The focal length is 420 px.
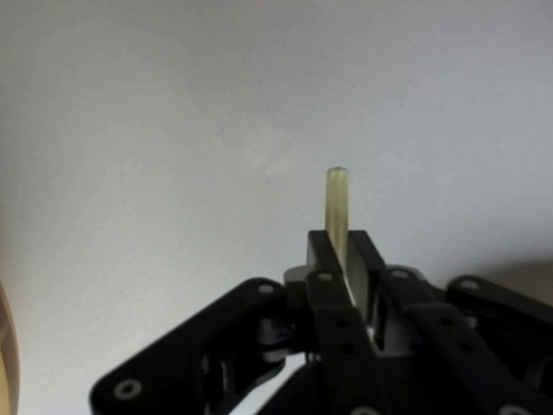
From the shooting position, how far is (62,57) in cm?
20.7

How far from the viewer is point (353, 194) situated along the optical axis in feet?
0.701

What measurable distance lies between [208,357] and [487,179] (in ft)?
0.555

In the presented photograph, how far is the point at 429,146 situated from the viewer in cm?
20.6

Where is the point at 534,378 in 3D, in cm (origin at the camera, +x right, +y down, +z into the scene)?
(6.1, 4.1, 10.2)

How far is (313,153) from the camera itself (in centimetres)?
21.0

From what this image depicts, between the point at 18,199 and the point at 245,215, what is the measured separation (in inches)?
4.90

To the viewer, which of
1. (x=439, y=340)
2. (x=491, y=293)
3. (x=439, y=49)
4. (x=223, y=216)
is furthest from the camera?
(x=223, y=216)

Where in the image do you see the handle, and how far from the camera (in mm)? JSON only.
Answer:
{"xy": [337, 196], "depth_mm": 158}

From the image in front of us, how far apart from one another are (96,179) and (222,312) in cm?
14.4

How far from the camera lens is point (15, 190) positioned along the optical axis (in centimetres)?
22.5

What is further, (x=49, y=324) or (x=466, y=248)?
(x=49, y=324)

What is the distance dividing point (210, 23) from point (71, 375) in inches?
8.46

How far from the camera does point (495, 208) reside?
0.210 m

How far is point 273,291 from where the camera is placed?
0.386ft

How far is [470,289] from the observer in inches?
4.69

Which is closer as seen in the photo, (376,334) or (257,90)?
(376,334)

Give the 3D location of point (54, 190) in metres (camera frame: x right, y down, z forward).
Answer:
(-0.119, -0.009, 0.223)
